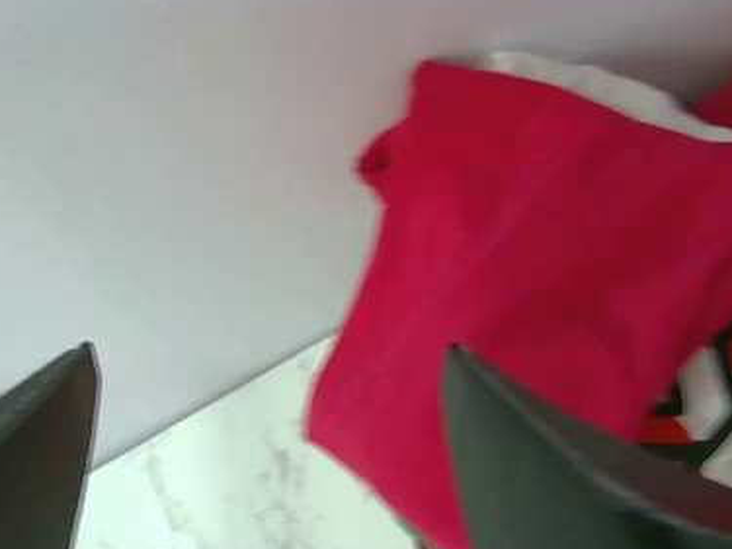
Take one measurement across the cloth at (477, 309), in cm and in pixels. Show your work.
Actual size ≈ 22.1 cm
Endpoints: (344, 463), (641, 123)
Size in pixels = √((641 - 344)² + (463 - 123)²) = 451 px
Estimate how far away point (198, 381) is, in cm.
67.5
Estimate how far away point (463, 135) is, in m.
0.379
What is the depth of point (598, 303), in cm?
32.0
